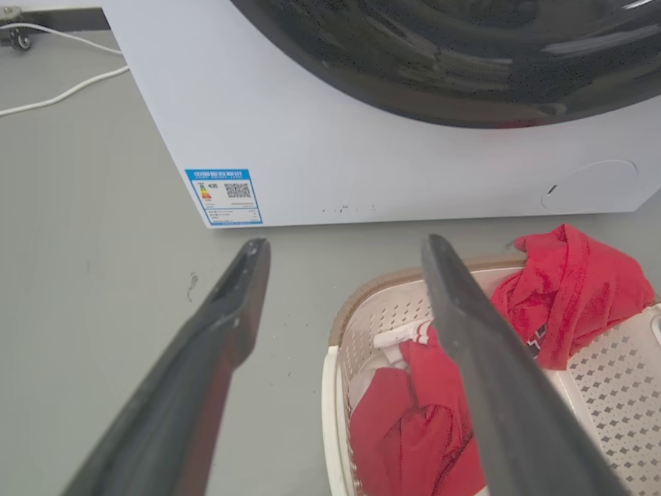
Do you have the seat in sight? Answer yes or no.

No.

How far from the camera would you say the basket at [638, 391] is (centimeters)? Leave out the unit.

34.7

